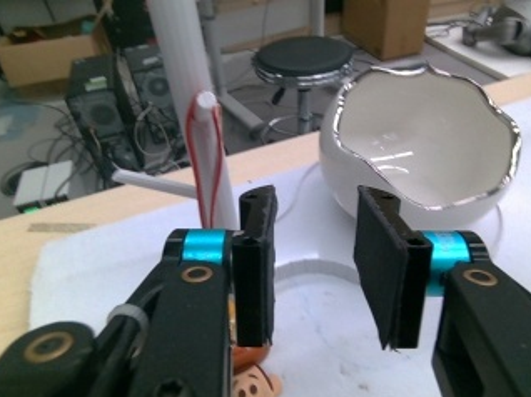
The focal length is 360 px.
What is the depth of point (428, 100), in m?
0.292
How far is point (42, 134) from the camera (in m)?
1.832
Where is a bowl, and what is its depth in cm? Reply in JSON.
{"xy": [421, 139], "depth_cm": 30.5}
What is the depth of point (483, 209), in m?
0.229
